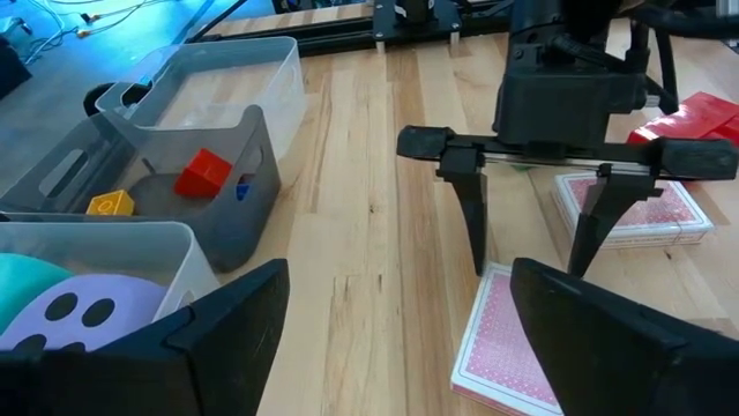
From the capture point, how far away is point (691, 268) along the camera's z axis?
264 mm

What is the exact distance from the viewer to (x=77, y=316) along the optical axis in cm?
20.6

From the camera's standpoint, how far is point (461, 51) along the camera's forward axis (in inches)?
20.21

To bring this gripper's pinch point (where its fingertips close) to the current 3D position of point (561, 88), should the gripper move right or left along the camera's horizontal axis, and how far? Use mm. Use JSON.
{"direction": "right", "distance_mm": 75}

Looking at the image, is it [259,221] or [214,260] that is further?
[259,221]

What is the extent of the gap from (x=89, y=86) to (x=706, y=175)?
3.381 metres

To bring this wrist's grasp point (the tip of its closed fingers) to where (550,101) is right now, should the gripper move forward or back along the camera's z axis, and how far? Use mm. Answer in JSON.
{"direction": "forward", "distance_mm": 60}

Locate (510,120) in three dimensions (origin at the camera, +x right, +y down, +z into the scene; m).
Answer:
(0.067, -0.044, 0.180)

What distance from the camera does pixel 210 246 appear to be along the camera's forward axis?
282mm

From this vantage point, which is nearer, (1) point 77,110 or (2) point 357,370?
(2) point 357,370

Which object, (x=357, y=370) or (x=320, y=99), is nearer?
(x=357, y=370)

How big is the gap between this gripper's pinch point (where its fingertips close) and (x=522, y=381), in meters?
0.151

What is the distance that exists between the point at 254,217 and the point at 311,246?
5.5cm

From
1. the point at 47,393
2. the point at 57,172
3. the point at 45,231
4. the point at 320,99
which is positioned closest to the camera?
the point at 47,393

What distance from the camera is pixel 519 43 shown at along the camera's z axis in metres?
0.224

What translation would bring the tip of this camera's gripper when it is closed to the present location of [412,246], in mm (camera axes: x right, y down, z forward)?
(24, 10, 200)

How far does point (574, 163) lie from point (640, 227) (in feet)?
0.308

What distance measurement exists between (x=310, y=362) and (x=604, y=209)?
0.694ft

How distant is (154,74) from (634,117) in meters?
0.580

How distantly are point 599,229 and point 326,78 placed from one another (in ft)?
1.335

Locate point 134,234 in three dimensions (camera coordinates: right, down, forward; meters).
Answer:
(-0.166, 0.016, 0.260)

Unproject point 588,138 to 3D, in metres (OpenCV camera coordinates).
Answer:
(0.099, -0.033, 0.169)

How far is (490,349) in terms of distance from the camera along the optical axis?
0.748ft

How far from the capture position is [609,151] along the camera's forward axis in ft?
0.719

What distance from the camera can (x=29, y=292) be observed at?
23.3 centimetres

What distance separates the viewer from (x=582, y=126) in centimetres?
16.8

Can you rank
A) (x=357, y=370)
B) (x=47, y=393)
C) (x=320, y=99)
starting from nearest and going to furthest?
(x=47, y=393)
(x=357, y=370)
(x=320, y=99)
